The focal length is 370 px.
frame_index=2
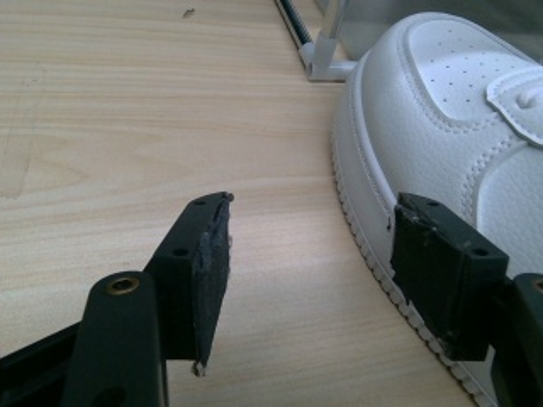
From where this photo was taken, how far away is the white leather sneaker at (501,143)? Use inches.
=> 4.3
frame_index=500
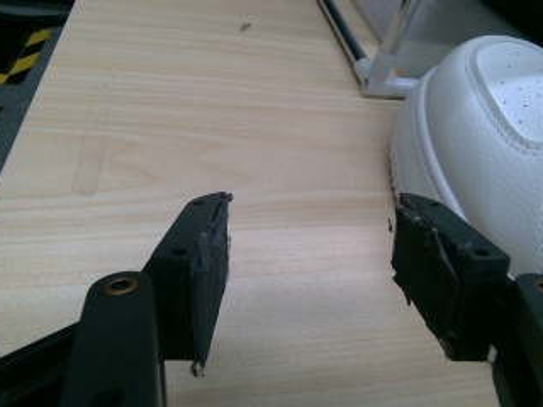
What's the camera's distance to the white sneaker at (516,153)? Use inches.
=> 4.8
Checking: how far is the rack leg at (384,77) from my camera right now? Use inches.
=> 8.4
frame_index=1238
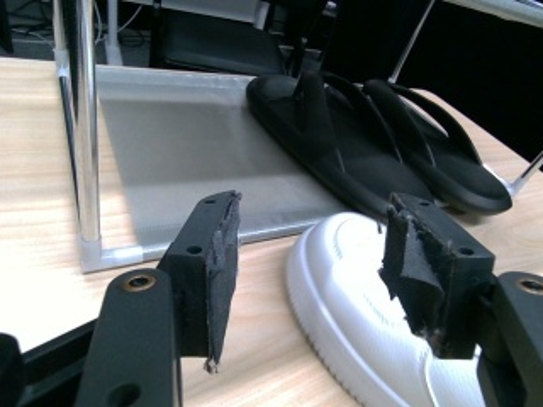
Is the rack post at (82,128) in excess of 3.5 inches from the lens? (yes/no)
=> yes
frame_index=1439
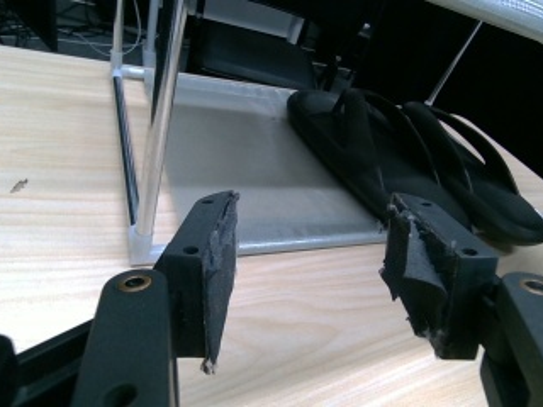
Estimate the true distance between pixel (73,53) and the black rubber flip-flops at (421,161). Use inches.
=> 68.5
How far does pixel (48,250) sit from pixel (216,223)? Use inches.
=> 7.2
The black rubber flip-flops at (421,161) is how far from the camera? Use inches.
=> 14.8
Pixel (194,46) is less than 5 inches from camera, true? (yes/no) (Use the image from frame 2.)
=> no
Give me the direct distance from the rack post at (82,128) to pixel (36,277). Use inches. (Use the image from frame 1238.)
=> 4.2
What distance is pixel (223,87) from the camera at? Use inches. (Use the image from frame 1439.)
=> 17.5
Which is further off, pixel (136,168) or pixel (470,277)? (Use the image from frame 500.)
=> pixel (136,168)
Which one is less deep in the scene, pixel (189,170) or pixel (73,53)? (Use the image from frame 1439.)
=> pixel (189,170)
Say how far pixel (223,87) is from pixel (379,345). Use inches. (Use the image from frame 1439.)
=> 13.2
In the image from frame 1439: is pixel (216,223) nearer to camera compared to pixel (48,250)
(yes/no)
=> yes
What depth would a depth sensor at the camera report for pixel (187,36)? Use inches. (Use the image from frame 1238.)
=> 44.3
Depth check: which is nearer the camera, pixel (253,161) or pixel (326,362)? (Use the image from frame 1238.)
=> pixel (326,362)
